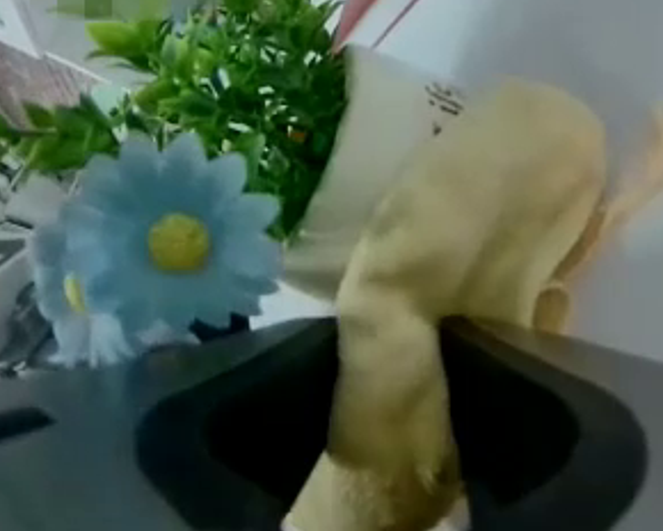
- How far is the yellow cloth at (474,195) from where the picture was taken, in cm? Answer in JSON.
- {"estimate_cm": 10}
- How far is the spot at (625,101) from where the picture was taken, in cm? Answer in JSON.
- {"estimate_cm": 9}
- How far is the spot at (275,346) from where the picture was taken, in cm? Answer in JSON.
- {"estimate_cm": 9}
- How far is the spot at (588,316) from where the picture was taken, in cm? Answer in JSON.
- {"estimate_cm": 11}
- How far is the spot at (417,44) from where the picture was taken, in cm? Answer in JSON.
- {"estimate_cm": 24}
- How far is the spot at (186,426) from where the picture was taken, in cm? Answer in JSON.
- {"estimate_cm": 6}
